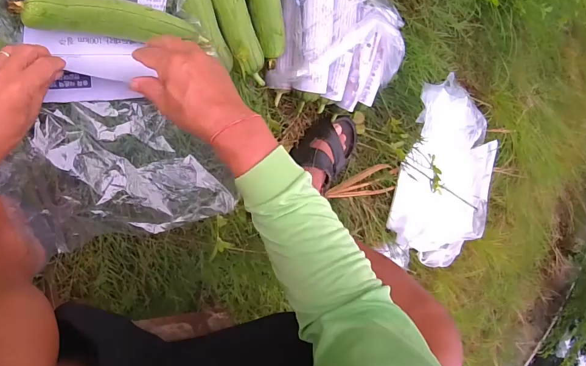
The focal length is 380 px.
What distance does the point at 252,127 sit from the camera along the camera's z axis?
1.218 feet

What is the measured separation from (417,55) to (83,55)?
0.643 m

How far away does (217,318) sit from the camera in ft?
1.841

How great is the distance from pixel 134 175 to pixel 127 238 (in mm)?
135

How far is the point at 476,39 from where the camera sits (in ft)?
3.164

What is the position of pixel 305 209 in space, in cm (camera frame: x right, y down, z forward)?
(1.2, 2.5, 36.4)

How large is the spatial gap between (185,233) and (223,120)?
1.033ft

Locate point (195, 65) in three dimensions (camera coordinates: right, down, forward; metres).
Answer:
(-0.095, -0.120, 0.357)

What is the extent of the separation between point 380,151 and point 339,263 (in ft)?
1.689

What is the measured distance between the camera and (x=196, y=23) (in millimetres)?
484

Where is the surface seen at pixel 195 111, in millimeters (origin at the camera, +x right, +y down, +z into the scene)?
(-94, -71, 353)

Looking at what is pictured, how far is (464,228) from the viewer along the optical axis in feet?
3.748

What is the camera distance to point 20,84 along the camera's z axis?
0.920 feet

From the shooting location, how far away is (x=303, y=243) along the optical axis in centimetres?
35.4

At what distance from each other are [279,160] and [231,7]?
0.270 metres

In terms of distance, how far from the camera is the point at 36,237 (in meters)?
0.431

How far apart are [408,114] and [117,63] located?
23.77 inches

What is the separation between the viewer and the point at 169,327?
1.696 feet
